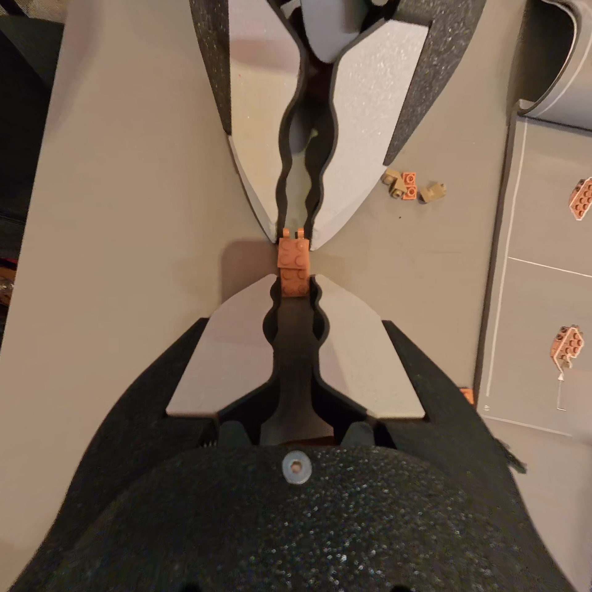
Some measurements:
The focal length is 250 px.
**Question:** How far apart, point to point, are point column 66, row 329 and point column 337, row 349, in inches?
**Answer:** 6.1 inches.

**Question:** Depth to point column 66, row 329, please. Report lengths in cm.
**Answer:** 14.1 centimeters.

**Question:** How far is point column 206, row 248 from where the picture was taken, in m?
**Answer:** 0.148 meters.

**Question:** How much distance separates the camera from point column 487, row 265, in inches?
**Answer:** 6.0 inches.

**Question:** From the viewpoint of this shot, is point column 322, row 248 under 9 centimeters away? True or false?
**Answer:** False.

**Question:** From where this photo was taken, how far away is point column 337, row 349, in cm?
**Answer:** 8.2 centimeters.

